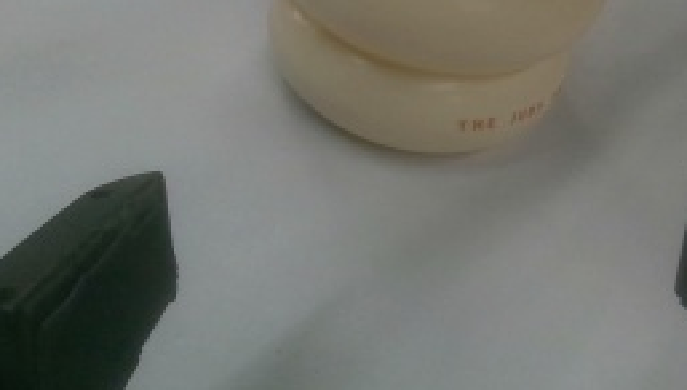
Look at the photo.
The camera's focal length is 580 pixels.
Operator: Report the depth difference of the point at (576, 108) with respect to the point at (78, 169).
(A) 0.04 meters (B) 0.09 meters (C) 0.17 meters (D) 0.02 meters
Robot: (A) 0.04 meters
Operator: Tell me the distance from the viewpoint to the point at (626, 265).
(A) 0.11 meters (B) 0.17 meters
Robot: (B) 0.17 meters
Operator: Tell me the distance between the point at (626, 265) and the point at (233, 185).
(A) 0.07 meters (B) 0.12 meters (C) 0.04 meters (D) 0.03 meters
Robot: (B) 0.12 meters
